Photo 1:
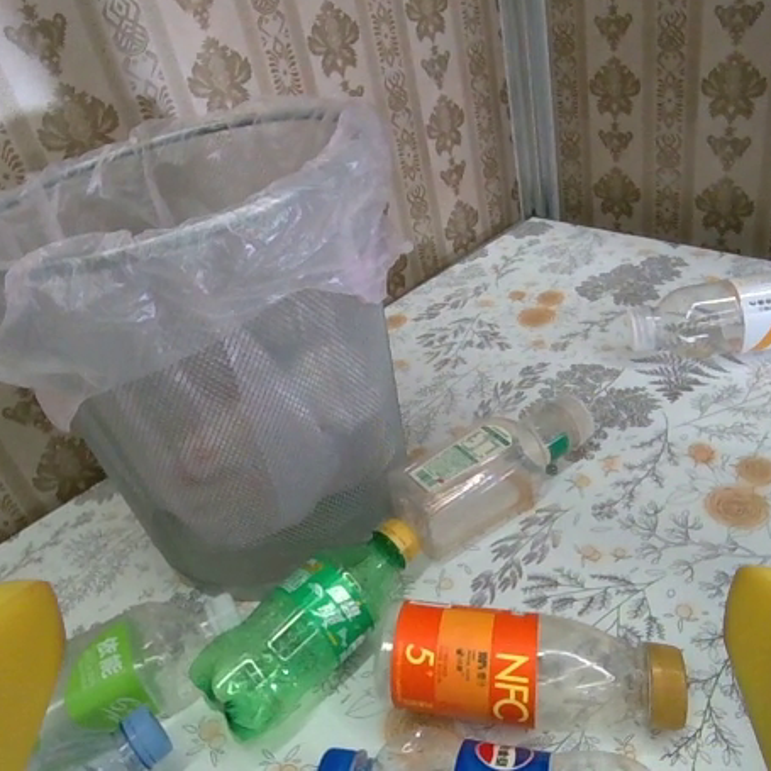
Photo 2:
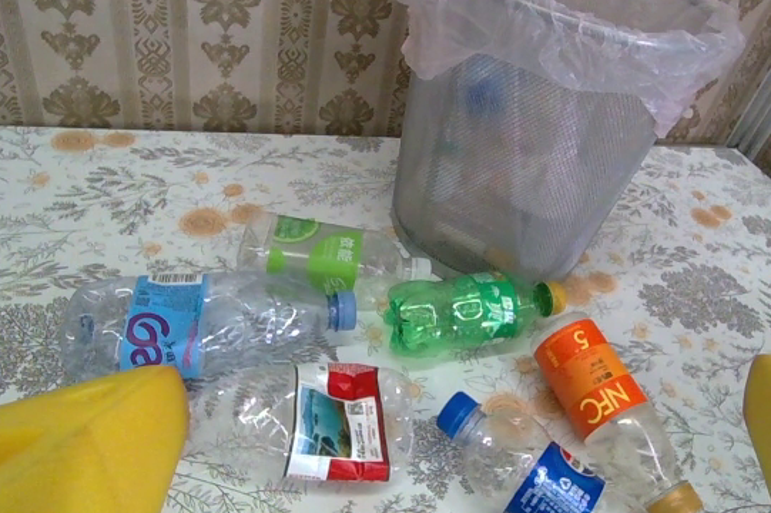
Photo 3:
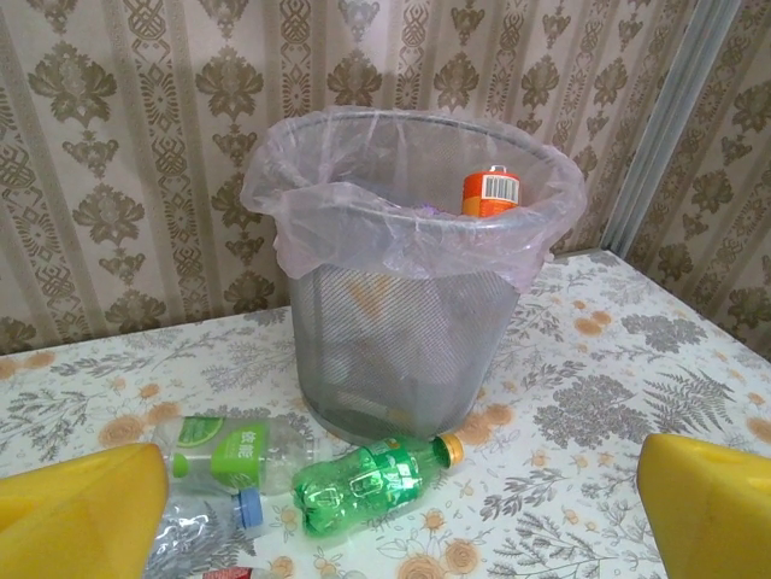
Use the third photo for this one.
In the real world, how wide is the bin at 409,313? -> 256 millimeters
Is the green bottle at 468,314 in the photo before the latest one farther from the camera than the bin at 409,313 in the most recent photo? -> Yes
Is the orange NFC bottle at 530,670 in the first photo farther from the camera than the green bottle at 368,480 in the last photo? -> No
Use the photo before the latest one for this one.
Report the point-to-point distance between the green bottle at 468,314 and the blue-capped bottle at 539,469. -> 132 millimeters
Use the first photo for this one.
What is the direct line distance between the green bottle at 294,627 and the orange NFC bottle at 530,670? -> 136 millimeters
